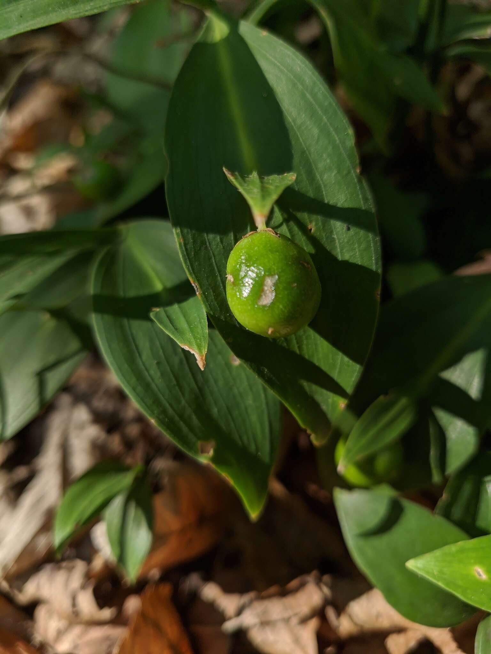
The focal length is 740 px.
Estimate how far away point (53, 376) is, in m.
0.155
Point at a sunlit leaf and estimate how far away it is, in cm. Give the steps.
Position in the image: (174, 371)
Endpoints: (108, 250), (263, 501)
Size in the image = sqrt((263 - 108)**2 + (501 - 250)**2) = 295 px
True size ~ 5.3 cm
Distance from the camera = focal length * true size / size in the image = 740 * 5.3 / 295 = 13.3 cm
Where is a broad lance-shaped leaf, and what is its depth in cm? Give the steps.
Position in the image: (316, 211)
Endpoints: (214, 15), (326, 433)
Size in the image = sqrt((326 - 214)**2 + (433 - 15)**2) = 433 px
True size ~ 7.2 cm
Distance from the camera = focal length * true size / size in the image = 740 * 7.2 / 433 = 12.3 cm
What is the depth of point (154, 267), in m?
0.143
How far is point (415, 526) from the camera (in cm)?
12.9
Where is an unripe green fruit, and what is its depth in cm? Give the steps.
Position in the image: (271, 284)
Endpoints: (251, 232), (291, 333)
Size in the image = sqrt((291 - 251)**2 + (333 - 232)**2) = 109 px
True size ~ 1.6 cm
Distance from the camera = focal length * true size / size in the image = 740 * 1.6 / 109 = 10.9 cm
